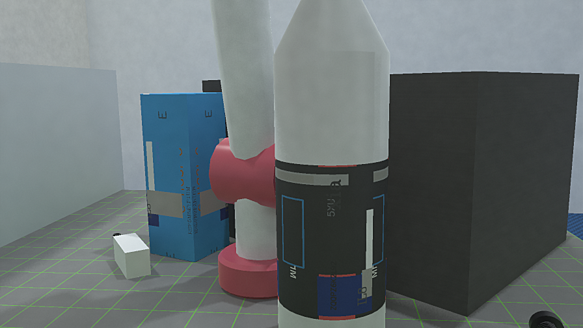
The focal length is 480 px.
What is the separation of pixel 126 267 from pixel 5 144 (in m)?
0.28

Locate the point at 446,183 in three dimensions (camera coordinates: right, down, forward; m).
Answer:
(0.141, 0.018, 0.432)

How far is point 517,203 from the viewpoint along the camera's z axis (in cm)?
49.7

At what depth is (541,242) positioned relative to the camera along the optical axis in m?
0.57

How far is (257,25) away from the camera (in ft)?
1.42

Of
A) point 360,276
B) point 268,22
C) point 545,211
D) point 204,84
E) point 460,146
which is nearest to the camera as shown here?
point 360,276

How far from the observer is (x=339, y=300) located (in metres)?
0.35

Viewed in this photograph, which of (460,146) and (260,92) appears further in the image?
(260,92)

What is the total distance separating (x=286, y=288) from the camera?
0.36 meters

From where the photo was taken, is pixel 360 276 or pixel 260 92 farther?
pixel 260 92

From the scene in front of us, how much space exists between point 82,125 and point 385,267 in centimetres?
67.2

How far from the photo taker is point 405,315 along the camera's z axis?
43.9 centimetres

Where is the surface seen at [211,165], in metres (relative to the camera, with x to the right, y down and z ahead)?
(-0.082, 0.002, 0.487)

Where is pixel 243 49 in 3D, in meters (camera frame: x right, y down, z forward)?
(-0.044, -0.104, 0.435)

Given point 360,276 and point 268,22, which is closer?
point 360,276

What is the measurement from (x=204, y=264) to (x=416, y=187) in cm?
27.1

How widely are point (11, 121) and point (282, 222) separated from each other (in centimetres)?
50.3

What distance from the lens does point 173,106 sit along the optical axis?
558 millimetres

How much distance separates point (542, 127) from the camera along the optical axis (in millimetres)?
529

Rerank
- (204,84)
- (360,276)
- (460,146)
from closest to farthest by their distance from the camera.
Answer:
(360,276)
(460,146)
(204,84)

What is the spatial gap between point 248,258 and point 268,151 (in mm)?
114

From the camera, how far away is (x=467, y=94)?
0.41 metres

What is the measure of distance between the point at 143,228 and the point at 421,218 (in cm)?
44.4
